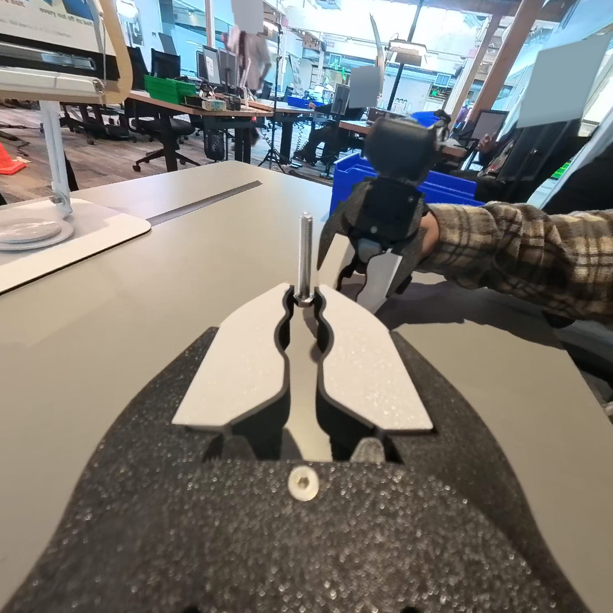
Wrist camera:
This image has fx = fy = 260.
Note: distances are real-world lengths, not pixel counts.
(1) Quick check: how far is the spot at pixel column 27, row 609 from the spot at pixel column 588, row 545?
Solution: Approximately 27.2 cm.
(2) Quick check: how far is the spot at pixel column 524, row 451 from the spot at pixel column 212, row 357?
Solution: Approximately 25.7 cm.
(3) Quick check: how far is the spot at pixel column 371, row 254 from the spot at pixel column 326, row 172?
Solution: Approximately 420.2 cm.
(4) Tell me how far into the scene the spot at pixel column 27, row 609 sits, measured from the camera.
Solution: The camera is 3.8 cm from the spot at pixel column 27, row 609.
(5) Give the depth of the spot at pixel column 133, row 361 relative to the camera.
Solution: The spot at pixel column 133, row 361 sits about 20.7 cm away.
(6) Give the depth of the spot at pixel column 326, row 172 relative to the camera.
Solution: I'd estimate 395.0 cm.
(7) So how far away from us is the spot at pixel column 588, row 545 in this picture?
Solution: Maybe 16.2 cm.
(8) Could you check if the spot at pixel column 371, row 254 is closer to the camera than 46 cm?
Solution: yes
